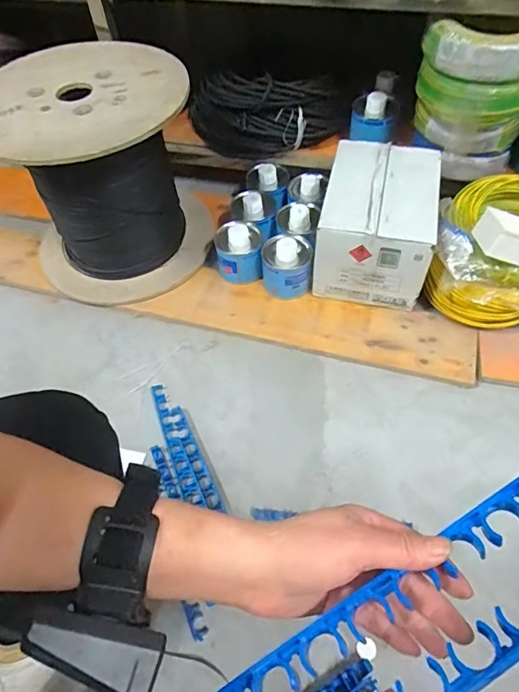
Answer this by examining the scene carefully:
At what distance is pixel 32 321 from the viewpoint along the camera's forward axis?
0.950m

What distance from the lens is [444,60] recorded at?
2.646 ft

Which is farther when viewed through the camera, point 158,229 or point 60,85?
point 158,229

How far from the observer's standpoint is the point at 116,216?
0.875m

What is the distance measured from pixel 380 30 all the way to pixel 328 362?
69.4 cm

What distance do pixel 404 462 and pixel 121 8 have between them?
99.9 centimetres

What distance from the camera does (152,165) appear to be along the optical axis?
0.816 metres

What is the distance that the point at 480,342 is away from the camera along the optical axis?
0.862 meters

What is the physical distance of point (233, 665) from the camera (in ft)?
2.018

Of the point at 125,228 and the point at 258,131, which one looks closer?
the point at 125,228

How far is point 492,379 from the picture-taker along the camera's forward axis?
0.832m

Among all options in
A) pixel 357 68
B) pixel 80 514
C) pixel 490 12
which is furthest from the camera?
pixel 357 68

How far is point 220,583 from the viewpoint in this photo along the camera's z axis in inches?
9.89

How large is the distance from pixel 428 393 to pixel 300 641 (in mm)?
629

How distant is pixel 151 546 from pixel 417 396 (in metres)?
0.664

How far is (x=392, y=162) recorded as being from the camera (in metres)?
0.891

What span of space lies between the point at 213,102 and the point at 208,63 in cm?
11.6

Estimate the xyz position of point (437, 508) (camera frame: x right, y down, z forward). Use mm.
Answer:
(275, 250, 721)

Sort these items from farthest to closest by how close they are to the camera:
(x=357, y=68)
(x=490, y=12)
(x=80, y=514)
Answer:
1. (x=357, y=68)
2. (x=490, y=12)
3. (x=80, y=514)

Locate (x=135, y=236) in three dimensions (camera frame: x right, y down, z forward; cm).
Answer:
(-24.8, -21.8, 93.5)

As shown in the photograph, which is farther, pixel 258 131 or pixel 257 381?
pixel 258 131

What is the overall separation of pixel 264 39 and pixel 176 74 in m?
0.292

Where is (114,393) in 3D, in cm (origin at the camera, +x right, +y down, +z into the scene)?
(-26.6, 8.6, 85.9)
